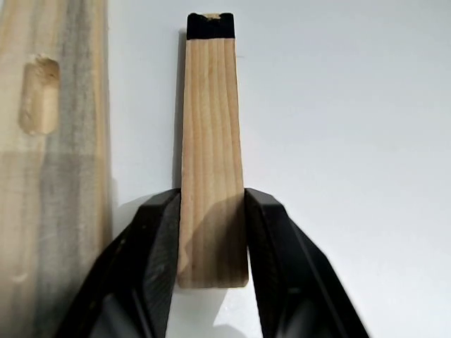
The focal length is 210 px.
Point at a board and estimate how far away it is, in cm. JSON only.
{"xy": [212, 248], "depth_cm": 8.7}
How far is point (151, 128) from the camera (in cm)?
11.6
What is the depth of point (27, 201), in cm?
7.7
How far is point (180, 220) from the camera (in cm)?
9.0
